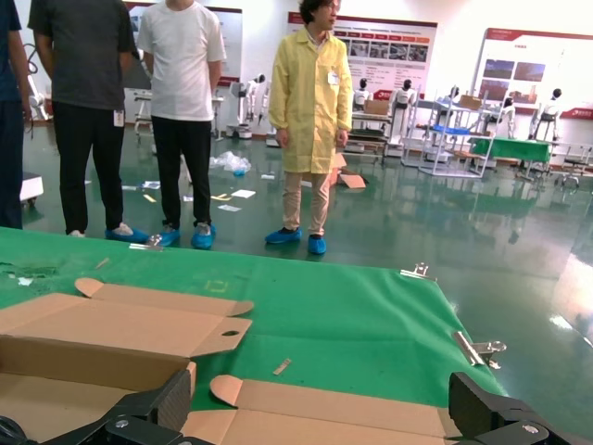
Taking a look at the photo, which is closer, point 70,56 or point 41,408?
point 41,408

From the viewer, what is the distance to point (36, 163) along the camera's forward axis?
4081mm

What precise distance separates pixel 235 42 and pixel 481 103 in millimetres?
4030

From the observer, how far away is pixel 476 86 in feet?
18.38

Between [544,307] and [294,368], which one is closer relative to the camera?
[294,368]

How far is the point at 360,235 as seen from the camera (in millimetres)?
2961

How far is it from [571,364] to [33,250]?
2138mm

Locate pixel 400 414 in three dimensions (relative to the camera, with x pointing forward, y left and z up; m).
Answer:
(0.424, -0.120, -0.224)

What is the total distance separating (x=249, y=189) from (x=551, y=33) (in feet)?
16.58

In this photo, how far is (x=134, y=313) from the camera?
54.8cm

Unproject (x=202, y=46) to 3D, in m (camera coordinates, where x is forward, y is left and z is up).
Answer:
(2.031, 0.541, 1.003)

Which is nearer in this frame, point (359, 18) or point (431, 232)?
point (431, 232)

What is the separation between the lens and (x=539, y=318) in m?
2.04

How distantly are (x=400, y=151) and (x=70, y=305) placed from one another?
5.83m

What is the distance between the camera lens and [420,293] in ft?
2.32

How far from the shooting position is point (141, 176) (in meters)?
4.09

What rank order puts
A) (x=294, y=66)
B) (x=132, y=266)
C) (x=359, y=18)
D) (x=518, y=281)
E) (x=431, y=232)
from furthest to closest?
1. (x=359, y=18)
2. (x=431, y=232)
3. (x=518, y=281)
4. (x=294, y=66)
5. (x=132, y=266)

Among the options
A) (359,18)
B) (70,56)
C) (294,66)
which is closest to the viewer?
(70,56)

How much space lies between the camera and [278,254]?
99.48 inches

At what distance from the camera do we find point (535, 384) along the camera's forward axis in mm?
1545

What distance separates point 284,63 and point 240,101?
14.616ft

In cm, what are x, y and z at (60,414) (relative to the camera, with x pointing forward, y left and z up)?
(38.7, 25.6, -20.5)

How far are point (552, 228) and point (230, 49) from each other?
543.6 centimetres
